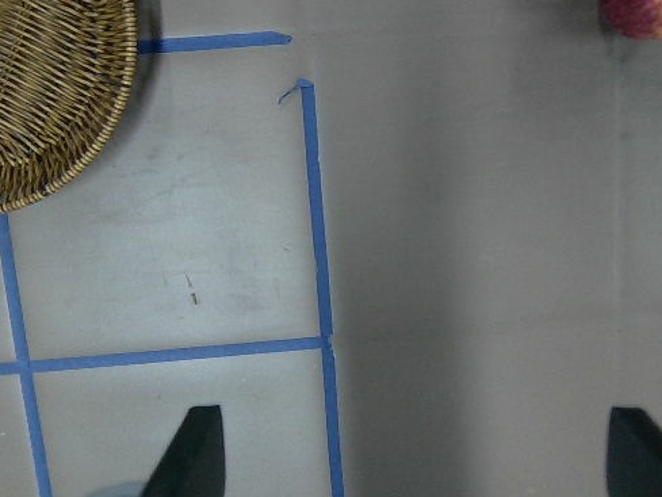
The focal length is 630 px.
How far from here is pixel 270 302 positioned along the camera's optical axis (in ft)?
1.626

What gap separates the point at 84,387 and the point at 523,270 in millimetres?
356

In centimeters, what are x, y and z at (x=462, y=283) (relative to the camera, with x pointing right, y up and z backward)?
(10.4, -2.8, -49.8)

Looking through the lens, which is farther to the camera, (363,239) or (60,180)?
(363,239)

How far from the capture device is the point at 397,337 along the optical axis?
1.660ft

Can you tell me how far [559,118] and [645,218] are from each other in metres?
0.109

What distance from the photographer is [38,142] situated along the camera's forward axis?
1.489ft

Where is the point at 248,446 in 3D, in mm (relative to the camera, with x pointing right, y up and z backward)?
(-66, -159, -521)

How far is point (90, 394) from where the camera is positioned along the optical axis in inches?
19.98

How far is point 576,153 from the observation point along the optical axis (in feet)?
1.567

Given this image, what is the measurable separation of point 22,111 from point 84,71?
53mm

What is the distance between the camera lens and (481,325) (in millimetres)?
507

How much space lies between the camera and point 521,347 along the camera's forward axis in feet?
1.683

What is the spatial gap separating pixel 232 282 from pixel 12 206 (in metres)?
0.159

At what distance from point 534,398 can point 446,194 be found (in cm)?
19.0

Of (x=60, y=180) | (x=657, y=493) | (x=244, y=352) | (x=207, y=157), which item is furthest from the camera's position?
(x=244, y=352)

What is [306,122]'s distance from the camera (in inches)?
18.35

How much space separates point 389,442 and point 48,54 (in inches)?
15.41

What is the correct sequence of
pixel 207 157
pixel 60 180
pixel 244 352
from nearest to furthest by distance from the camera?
pixel 60 180 → pixel 207 157 → pixel 244 352

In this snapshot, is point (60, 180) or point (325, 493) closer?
point (60, 180)

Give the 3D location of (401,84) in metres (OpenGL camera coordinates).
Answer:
(0.052, 0.121, -0.461)

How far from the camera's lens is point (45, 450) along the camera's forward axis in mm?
518
